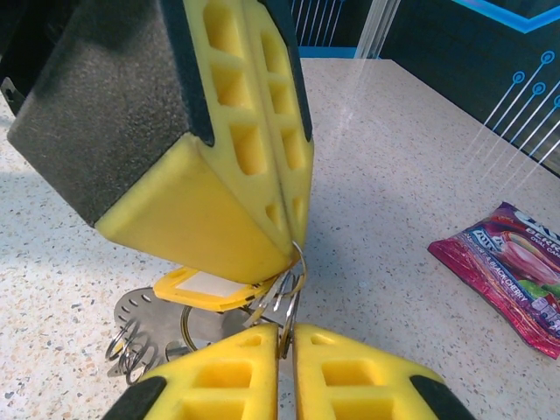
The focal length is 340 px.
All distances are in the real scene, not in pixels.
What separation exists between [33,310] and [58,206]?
0.097 metres

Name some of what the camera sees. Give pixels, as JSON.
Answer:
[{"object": "yellow-tagged key", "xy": [210, 287]}, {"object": "small wire ring", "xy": [293, 304]}]

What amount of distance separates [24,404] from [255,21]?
229mm

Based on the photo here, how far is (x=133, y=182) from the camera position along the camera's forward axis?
2.37 inches

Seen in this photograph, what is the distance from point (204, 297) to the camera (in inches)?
3.98

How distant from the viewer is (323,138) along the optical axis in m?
0.449

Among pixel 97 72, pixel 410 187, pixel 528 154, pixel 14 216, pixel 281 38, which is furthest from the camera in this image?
pixel 528 154

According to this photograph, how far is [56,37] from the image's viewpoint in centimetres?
7.0

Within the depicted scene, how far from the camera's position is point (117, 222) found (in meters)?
0.065

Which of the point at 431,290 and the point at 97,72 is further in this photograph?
the point at 431,290

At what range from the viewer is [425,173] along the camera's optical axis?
1.442 ft

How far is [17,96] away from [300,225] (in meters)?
0.079

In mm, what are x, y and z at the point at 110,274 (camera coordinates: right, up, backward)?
(-126, -45, -252)

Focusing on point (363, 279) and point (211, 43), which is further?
point (363, 279)

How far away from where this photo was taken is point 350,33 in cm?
74.5

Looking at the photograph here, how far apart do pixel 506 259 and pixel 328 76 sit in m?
0.424

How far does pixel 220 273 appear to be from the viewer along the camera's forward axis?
3.14 inches

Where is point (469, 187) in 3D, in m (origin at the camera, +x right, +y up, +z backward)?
(0.242, 0.033, -0.437)
